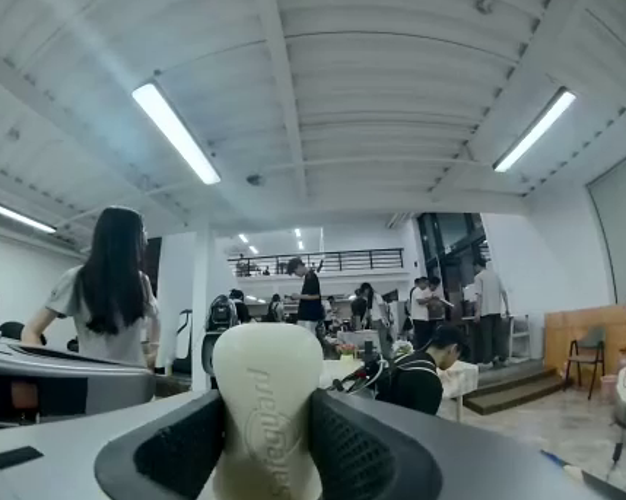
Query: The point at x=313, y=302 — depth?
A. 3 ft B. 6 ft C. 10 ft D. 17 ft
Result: C. 10 ft
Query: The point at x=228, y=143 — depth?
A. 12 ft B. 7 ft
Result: B. 7 ft
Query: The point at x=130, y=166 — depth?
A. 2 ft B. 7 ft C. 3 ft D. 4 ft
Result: B. 7 ft
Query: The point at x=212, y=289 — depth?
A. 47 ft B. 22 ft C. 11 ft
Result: C. 11 ft
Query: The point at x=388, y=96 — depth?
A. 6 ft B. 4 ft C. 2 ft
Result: A. 6 ft
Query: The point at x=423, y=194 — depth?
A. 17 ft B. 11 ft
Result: B. 11 ft
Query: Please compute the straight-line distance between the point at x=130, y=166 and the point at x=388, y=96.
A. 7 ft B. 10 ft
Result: B. 10 ft
